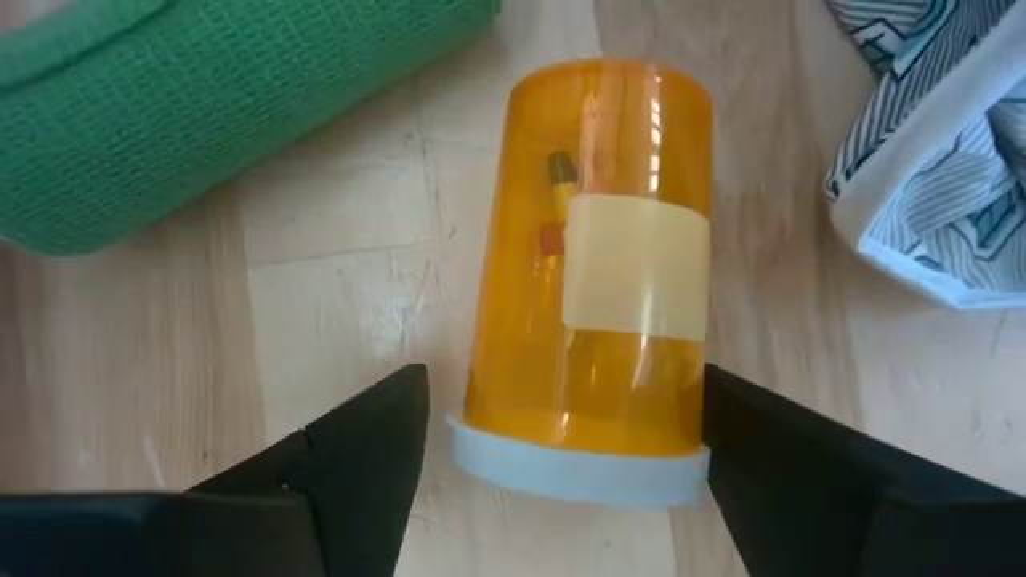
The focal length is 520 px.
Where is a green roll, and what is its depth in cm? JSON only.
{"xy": [210, 96], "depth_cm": 9.3}
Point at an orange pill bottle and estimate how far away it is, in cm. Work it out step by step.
Location: (592, 274)
Edge pixels: (579, 500), (587, 60)
Size in the image = √((587 − 579)² + (500 − 60)²) = 440 px
True size ≈ 6.9 cm
Distance = focal length × true size ÷ size in the image = 520 × 6.9 ÷ 440 = 8.2 cm
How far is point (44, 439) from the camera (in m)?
0.121
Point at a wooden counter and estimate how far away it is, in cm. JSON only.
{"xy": [321, 321], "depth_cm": 12.1}
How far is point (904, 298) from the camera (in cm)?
11.8
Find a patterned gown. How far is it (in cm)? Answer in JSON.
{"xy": [940, 145], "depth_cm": 9.0}
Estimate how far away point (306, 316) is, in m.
0.121
